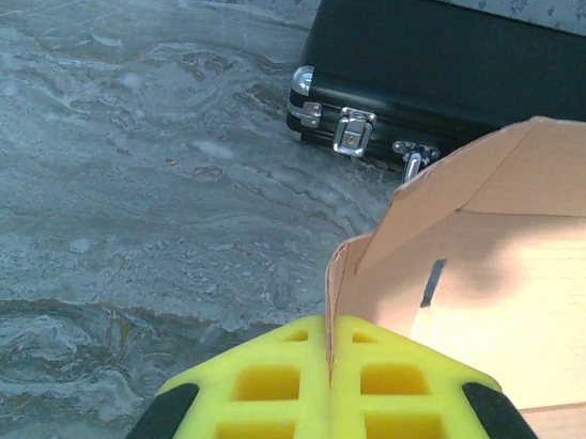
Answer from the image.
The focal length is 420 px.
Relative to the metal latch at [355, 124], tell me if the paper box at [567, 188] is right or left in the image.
right
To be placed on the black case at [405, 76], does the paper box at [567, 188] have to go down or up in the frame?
up
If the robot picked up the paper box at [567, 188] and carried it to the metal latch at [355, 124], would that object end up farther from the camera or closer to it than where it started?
farther
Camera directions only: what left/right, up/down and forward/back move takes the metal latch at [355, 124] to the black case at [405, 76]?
3.9 centimeters to the right; 3.9 centimeters up; 1.6 centimeters forward
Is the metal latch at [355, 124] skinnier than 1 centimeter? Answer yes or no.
no
